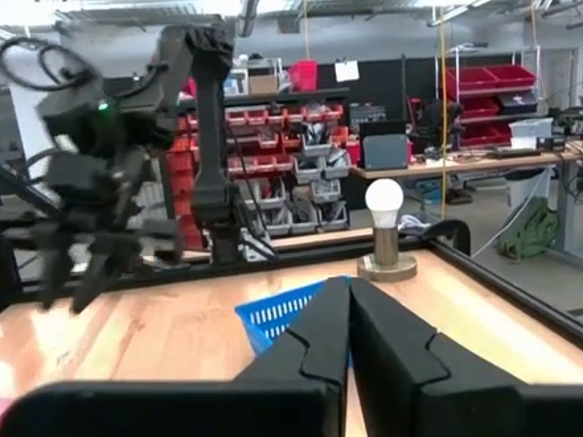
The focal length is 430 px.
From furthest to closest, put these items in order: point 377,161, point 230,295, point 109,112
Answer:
1. point 377,161
2. point 230,295
3. point 109,112

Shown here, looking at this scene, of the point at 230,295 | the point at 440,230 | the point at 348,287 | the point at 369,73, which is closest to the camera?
the point at 348,287

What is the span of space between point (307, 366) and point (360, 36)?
15.645ft

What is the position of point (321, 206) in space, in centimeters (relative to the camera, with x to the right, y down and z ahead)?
(16.7, -6.4, 233.8)

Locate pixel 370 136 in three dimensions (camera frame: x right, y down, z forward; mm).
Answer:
(417, -430, 2242)

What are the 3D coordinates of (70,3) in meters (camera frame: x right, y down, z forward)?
(-2.093, -2.045, 4.105)

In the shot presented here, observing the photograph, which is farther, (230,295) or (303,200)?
(303,200)

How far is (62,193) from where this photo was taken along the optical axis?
1.312 feet

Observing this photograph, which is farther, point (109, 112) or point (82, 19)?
point (82, 19)

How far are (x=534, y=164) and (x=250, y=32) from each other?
3093mm

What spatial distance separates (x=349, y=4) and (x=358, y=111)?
1.35 meters

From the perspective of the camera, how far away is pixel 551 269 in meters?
2.53

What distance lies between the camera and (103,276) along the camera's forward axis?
41.9cm

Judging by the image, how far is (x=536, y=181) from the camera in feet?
9.53

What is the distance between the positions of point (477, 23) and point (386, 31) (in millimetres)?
951

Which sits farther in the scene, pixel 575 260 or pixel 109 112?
pixel 575 260

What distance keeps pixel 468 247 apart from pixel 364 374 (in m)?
0.77

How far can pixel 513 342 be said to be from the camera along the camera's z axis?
452mm

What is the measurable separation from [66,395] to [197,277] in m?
0.71

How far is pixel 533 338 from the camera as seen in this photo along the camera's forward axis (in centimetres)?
45.4

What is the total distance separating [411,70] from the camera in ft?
12.76

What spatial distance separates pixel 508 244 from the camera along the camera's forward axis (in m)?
2.79

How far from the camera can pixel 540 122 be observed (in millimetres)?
2523
